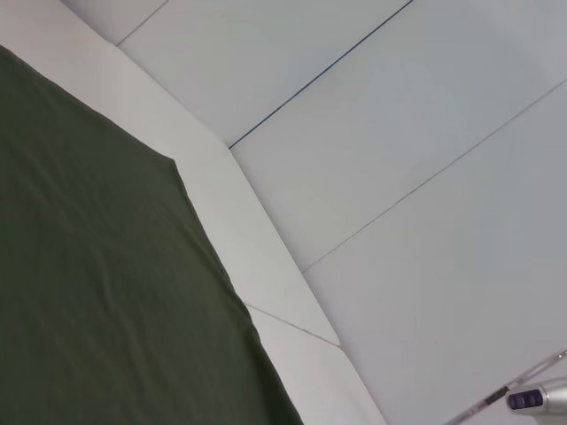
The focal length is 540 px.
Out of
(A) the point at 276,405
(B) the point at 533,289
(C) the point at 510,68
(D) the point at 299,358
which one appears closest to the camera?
(A) the point at 276,405

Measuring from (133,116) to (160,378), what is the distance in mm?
490

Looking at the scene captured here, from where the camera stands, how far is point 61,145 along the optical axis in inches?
21.03

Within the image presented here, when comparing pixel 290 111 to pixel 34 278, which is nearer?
pixel 34 278

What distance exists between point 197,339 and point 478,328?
1.960 ft

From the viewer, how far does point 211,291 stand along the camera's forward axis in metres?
0.619

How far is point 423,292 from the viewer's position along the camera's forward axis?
100.0cm

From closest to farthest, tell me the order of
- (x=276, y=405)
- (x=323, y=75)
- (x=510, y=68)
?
(x=276, y=405)
(x=510, y=68)
(x=323, y=75)

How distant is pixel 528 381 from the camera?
33.97 inches

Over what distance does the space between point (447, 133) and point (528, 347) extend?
1.445ft

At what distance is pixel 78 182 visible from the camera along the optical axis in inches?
20.24

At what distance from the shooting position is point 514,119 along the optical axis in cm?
104.6

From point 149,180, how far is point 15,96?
0.639ft

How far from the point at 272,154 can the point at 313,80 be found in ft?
0.657

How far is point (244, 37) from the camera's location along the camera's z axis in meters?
1.114

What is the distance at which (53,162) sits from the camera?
49.8 cm

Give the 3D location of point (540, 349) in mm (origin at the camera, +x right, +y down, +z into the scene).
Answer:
(424, 215, 877)

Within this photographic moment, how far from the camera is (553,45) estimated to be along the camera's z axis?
41.83 inches

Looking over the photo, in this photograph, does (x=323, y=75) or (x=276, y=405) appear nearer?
(x=276, y=405)

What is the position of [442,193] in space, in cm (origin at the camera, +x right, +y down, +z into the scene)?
(32.2, -4.4, 105.7)

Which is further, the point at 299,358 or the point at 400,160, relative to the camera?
the point at 400,160

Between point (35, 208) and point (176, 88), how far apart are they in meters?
0.745

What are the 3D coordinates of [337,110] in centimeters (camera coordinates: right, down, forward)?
(13.6, -24.2, 123.1)
